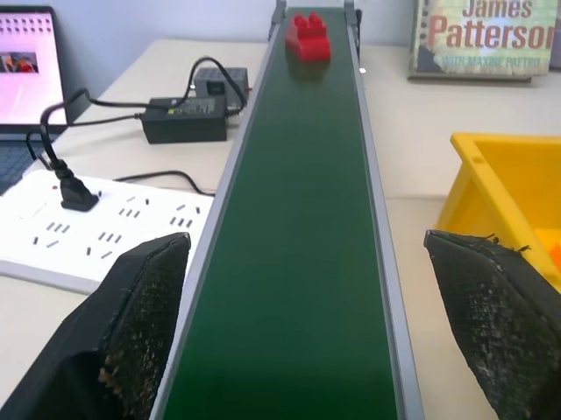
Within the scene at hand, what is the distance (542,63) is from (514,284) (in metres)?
0.53

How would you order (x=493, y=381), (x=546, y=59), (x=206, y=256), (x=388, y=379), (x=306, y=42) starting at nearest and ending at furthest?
(x=493, y=381), (x=388, y=379), (x=206, y=256), (x=306, y=42), (x=546, y=59)

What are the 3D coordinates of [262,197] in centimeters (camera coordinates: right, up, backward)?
(-1.0, 0.8, -19.7)

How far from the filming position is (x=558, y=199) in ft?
0.81

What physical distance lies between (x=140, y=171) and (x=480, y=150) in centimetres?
29.2

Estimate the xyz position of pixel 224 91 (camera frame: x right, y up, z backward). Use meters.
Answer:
(-0.067, 0.145, -0.417)

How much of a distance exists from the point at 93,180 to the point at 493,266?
0.971 feet

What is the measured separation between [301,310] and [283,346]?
1.8 centimetres

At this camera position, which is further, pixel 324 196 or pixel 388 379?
pixel 324 196

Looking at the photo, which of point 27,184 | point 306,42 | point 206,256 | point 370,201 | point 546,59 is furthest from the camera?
point 546,59

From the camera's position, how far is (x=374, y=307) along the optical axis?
14.5cm

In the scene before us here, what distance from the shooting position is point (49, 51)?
2.075ft

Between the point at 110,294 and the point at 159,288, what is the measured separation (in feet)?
0.04

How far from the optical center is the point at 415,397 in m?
0.12

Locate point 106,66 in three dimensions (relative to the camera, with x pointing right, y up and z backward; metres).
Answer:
(-0.338, 0.283, -0.669)

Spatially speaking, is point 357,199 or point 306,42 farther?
point 306,42

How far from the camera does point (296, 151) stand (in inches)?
9.08

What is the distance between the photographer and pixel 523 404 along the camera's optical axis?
0.06m

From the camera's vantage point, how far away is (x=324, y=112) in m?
0.27

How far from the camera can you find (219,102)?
38.1 cm

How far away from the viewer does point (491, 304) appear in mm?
71

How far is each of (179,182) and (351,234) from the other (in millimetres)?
203

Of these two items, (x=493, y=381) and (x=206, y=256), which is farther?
(x=206, y=256)
